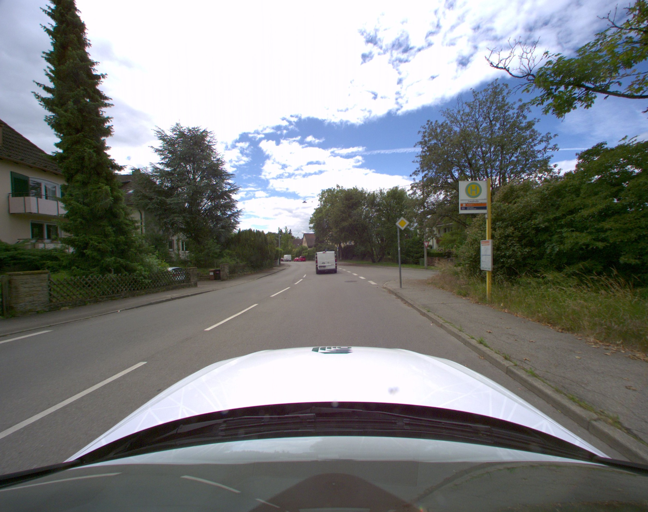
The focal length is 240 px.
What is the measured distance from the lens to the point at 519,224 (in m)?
7.23

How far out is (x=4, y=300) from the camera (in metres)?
7.41

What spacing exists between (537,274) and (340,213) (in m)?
29.6

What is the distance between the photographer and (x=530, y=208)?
730 centimetres

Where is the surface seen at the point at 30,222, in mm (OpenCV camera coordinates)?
(-18758, -1986, 15284)

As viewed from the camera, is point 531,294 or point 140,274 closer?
point 531,294

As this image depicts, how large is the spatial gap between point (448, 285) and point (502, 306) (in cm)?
297

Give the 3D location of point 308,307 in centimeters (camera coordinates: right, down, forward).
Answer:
(-60, 157, 731)

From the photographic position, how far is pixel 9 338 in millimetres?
5645

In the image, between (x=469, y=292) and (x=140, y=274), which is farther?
(x=140, y=274)

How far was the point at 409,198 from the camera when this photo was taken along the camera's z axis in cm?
1277

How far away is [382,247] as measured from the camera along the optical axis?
44128 mm

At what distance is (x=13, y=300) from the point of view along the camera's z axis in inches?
299

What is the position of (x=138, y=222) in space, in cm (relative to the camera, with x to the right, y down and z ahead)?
(-973, -163, 1239)

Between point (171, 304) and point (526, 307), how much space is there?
11.2m

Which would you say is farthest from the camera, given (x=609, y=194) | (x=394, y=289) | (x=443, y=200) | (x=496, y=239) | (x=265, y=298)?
(x=443, y=200)

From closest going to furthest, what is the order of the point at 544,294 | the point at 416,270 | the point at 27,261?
the point at 544,294
the point at 27,261
the point at 416,270

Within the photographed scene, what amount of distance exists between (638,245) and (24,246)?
78.1 feet

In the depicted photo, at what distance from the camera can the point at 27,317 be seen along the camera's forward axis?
748 centimetres

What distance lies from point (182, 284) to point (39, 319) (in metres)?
6.79

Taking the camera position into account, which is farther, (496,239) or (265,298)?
(265,298)

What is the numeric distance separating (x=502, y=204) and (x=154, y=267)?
1608 centimetres

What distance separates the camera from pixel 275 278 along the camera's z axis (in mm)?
19381
